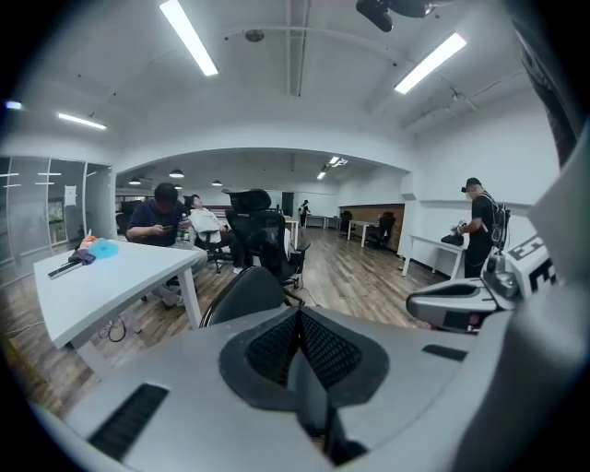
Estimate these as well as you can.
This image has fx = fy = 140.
- Along the viewing direction, how far away is the backrest at (244, 289), in feet? Roughly is fine.
- Approximately 1 ft
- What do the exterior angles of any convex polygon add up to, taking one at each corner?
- They always add up to 360 degrees.
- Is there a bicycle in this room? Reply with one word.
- No
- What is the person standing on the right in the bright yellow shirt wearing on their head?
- The person standing on the right is wearing a dark cap, but their shirt is black rather than bright yellow.
- depth from camera for the spot at (179, 154)
[feet] Roughly is fine.
- Approximately 8 ft
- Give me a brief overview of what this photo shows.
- This is a wide fisheye view of a bright, open workspace with white walls, white tables and office chairs. A few people are around the room, some sitting on the left and one standing by a table on the right. Pale grey and black equipment fills the foreground.
- is the spot at (336, 261) closer than 5.7 ft to the camera
(Y/N)
- N
